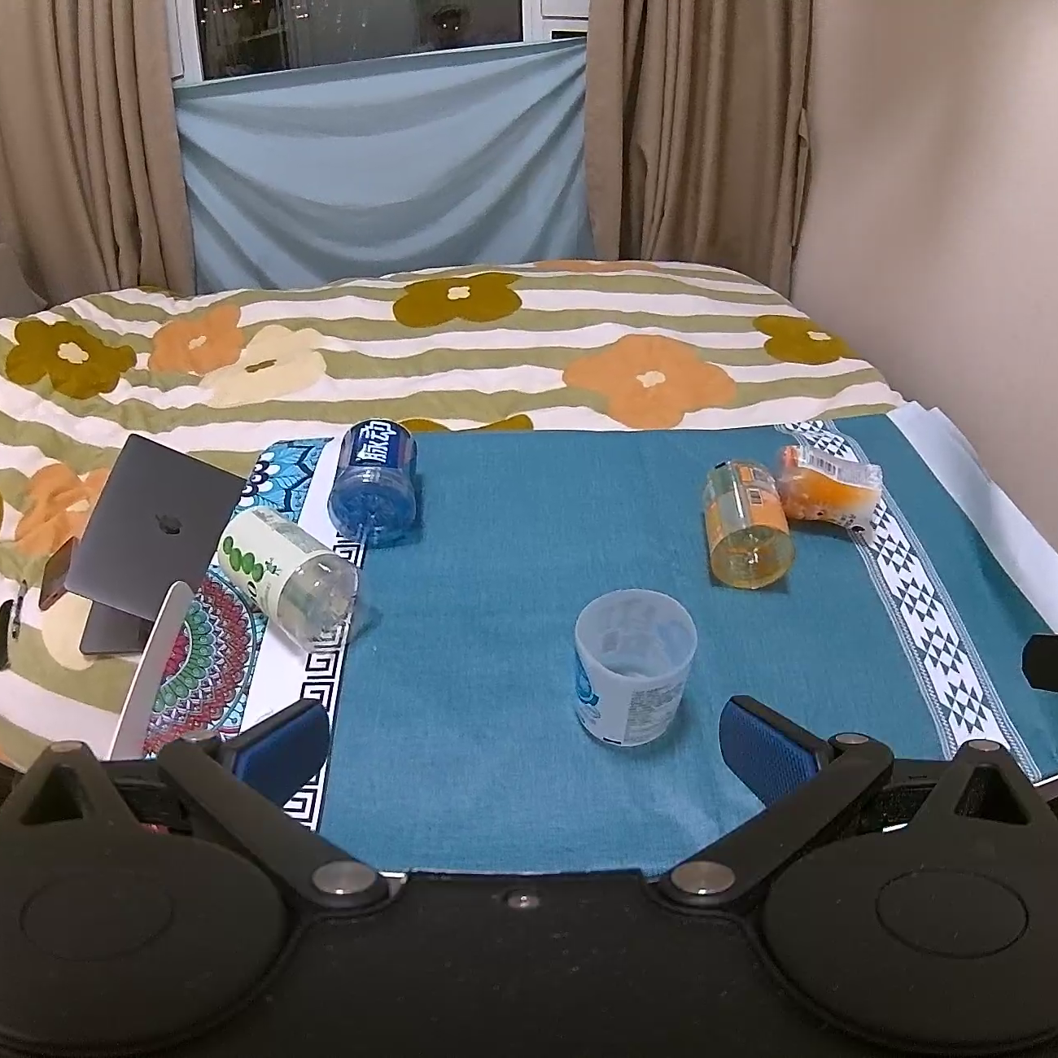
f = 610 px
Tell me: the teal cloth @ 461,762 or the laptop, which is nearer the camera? The teal cloth
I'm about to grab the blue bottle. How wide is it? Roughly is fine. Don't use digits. Fifty-nine millimetres
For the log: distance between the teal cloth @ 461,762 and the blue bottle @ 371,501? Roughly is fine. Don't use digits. Two hundred millimetres
